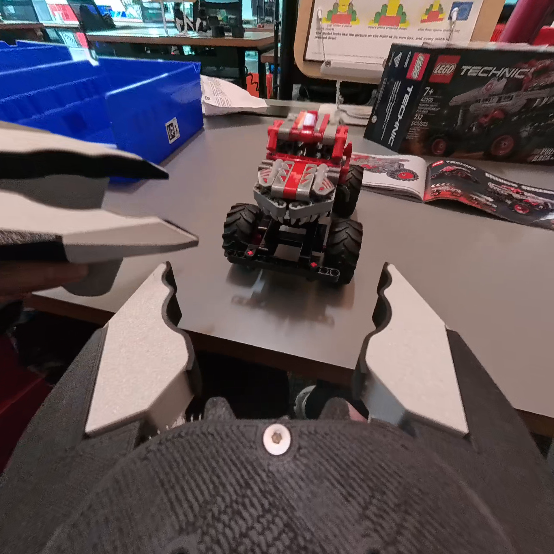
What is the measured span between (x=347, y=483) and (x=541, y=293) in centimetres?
28.8

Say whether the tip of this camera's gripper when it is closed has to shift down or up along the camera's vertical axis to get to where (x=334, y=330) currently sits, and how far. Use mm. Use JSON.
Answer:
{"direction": "down", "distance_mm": 57}

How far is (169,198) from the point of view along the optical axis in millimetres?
312

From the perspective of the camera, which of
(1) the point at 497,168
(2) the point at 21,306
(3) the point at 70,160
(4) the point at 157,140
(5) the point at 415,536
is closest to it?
(5) the point at 415,536

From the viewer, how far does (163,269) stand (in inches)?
4.53

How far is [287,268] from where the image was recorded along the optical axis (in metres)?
0.184

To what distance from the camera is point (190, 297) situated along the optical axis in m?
0.204

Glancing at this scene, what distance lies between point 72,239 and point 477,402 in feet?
0.512

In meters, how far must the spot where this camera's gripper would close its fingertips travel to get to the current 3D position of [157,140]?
0.342

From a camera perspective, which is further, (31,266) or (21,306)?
(21,306)

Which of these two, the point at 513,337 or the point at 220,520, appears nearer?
the point at 220,520

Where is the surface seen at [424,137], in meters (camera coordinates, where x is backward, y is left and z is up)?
(-0.407, -0.259, 0.245)

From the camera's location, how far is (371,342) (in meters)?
0.077

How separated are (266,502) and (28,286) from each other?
13.9 cm

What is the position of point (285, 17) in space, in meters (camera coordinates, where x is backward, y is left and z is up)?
(-0.715, -0.025, 0.799)

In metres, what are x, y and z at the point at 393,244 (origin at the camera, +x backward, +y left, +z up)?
(-0.257, -0.129, 0.036)

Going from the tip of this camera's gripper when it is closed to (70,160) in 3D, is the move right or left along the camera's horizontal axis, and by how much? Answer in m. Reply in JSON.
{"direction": "left", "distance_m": 0.127}

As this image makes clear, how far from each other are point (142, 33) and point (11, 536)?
2.503 m

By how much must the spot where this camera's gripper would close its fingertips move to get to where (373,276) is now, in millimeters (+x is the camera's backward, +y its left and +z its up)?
(-73, -94, -14)

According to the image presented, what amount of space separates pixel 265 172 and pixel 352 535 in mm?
168

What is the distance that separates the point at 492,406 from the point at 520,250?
0.964ft

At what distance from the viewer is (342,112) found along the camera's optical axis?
1.937 feet

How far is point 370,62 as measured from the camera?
0.440 m

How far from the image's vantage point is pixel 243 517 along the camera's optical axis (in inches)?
1.57

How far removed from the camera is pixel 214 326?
185mm

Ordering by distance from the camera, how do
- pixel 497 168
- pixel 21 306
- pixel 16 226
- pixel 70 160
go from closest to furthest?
1. pixel 16 226
2. pixel 70 160
3. pixel 21 306
4. pixel 497 168

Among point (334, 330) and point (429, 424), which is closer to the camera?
point (429, 424)
